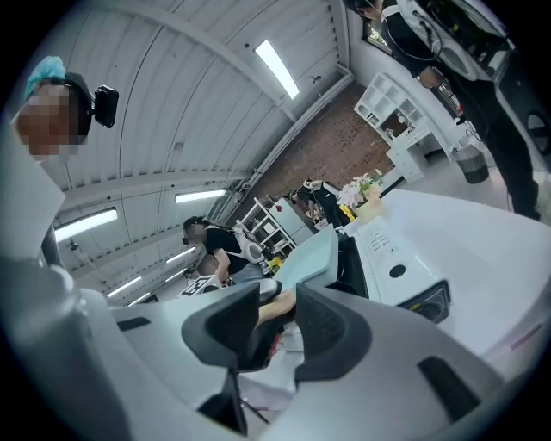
the spot at pixel 367,269 depth value (meters): 0.18
the spot at pixel 163,197 camera depth (meters): 2.14
closer one (the spot at pixel 157,249, the spot at pixel 193,168): spot at pixel 193,168
camera-nearest of the spot at pixel 233,168 and the spot at pixel 183,194: spot at pixel 183,194
spatial distance the spot at pixel 387,133 to the spot at pixel 157,249 (meters): 6.78
the spot at pixel 367,269 distance from the spot at pixel 163,197 (meters): 3.24
the spot at pixel 387,133 camera depth (meters): 2.05
